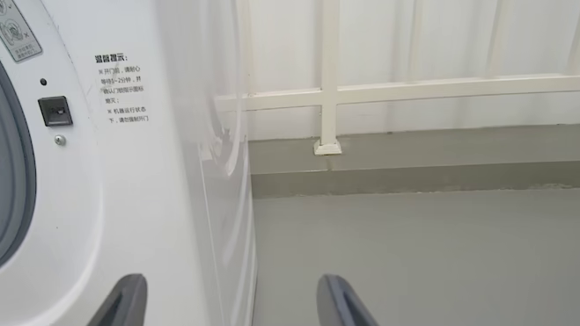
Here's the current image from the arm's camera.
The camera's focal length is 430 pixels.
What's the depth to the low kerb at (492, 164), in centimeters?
108.9 cm
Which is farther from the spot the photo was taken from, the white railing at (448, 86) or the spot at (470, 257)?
the white railing at (448, 86)
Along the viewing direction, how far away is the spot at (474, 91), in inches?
43.8 in
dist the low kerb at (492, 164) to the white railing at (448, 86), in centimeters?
20.7 cm
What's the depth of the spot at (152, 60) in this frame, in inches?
10.7 in
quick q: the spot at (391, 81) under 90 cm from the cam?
no
